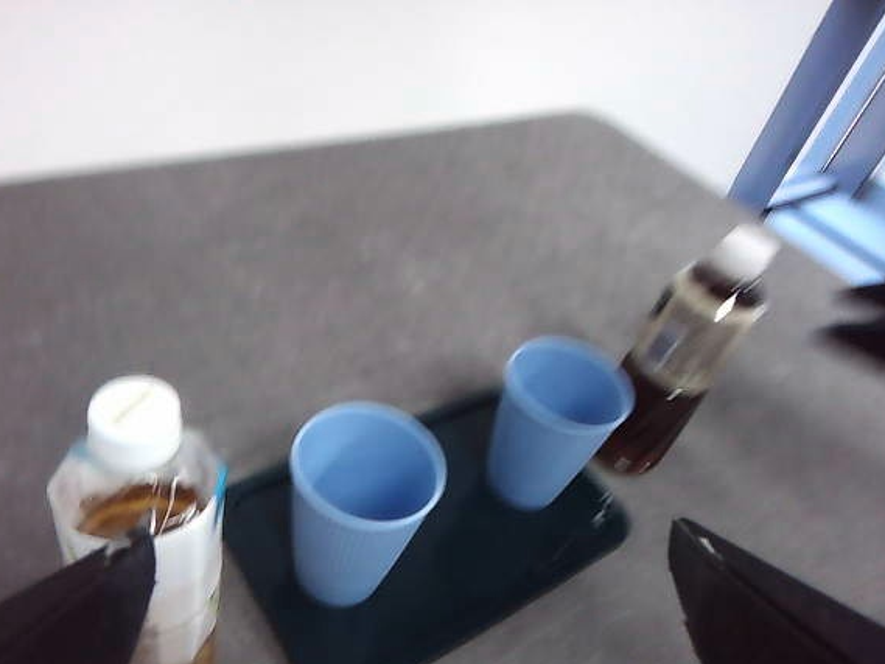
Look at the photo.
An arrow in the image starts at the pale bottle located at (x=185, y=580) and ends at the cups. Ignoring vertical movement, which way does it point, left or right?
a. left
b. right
b
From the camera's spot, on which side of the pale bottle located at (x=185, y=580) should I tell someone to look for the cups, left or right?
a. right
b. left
a
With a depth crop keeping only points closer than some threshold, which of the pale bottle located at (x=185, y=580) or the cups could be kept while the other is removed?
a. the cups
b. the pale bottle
b
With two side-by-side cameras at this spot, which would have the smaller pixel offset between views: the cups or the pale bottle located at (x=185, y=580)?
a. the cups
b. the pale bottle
a
